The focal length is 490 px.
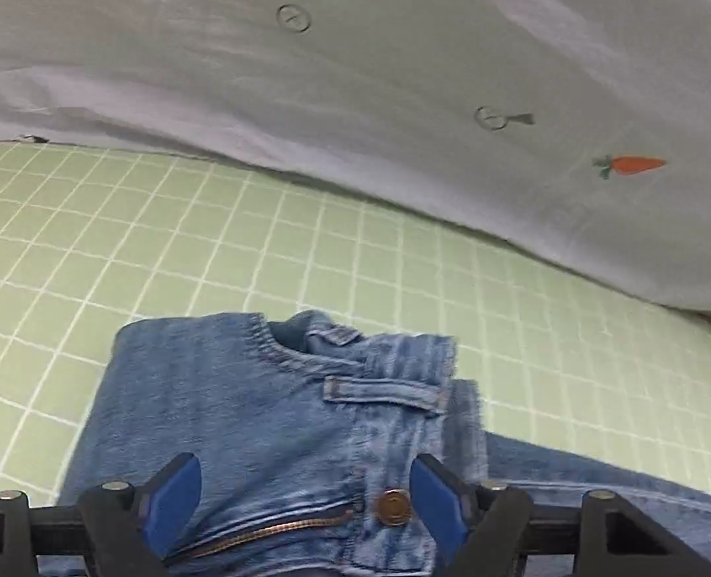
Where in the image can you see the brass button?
(394, 508)

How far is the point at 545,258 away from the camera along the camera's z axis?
1.662 feet

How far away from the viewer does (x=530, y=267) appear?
494mm

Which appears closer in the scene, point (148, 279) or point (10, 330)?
point (10, 330)

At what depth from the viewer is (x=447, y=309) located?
1.350 feet

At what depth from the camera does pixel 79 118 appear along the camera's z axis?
17.38 inches

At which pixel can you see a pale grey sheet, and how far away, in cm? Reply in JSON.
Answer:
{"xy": [373, 66], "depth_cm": 39.8}

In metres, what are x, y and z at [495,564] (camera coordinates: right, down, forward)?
(0.023, 0.043, 0.067)

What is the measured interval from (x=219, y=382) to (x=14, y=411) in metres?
0.140

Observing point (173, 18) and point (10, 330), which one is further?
point (173, 18)

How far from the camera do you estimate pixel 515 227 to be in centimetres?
49.8

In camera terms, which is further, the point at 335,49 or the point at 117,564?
the point at 335,49

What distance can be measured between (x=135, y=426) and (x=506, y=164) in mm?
389

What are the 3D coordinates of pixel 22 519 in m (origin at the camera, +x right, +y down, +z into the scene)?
(-0.062, 0.042, 0.069)

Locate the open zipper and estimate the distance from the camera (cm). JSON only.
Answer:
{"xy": [266, 531], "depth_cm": 20.3}

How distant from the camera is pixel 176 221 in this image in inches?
15.78

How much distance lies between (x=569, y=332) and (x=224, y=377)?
13.14 inches

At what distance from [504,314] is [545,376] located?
69mm

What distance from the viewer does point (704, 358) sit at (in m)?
0.498

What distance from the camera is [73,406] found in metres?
0.262
